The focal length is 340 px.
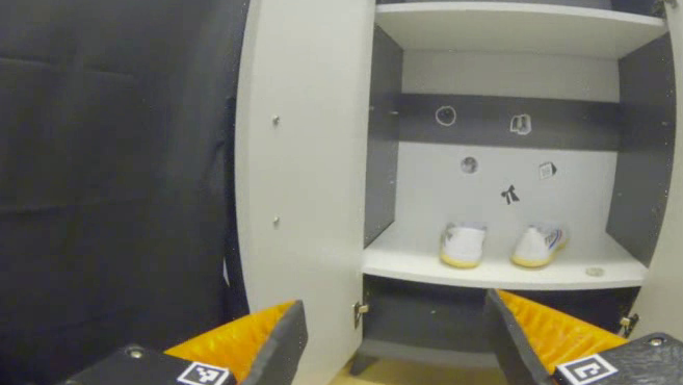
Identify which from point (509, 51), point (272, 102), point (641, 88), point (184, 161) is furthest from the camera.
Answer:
point (184, 161)

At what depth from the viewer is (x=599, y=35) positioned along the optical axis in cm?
38.9

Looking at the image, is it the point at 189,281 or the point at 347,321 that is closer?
the point at 347,321

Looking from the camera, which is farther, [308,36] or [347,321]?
[347,321]

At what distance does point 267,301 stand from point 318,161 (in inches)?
7.25

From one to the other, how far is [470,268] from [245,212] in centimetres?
41.0

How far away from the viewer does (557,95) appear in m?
0.586

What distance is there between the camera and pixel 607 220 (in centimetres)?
59.2

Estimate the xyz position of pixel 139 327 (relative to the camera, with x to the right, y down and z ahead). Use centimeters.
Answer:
(-68.3, 54.8, 88.2)

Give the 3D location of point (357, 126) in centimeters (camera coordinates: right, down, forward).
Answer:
(2.1, -10.5, 46.0)

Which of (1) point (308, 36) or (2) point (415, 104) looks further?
(2) point (415, 104)

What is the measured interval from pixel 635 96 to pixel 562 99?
0.176 m

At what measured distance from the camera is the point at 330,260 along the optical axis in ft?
1.435

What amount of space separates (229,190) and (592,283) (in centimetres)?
112.0

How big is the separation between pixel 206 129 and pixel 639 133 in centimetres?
121.9

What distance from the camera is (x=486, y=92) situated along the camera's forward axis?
0.656 metres

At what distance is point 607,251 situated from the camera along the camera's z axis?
491 mm

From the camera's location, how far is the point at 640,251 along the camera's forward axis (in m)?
0.413

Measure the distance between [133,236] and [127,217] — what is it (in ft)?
0.225

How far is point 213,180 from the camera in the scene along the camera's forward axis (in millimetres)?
1111

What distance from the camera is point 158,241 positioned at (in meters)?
0.948

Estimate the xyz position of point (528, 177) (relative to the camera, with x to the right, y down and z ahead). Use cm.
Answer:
(41.5, -2.4, 66.0)

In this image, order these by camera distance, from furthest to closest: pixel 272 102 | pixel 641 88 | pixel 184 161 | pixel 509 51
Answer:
pixel 184 161 → pixel 509 51 → pixel 641 88 → pixel 272 102
